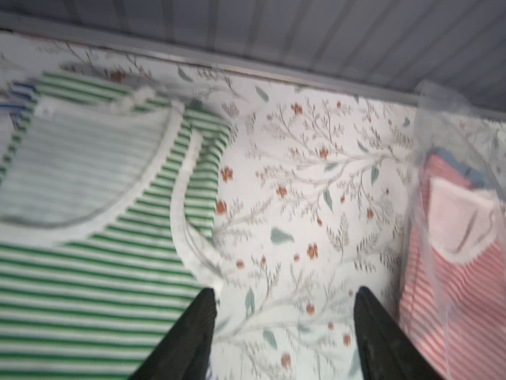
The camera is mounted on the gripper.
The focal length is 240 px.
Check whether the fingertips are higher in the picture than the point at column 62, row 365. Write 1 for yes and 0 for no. 1
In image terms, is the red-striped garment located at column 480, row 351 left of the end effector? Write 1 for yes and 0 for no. 0
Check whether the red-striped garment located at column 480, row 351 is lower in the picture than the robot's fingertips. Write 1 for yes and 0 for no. 1
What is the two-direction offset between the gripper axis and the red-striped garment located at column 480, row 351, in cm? right 25.2 cm, then down 25.5 cm
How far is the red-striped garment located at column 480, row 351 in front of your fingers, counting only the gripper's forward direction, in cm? 11.2 cm
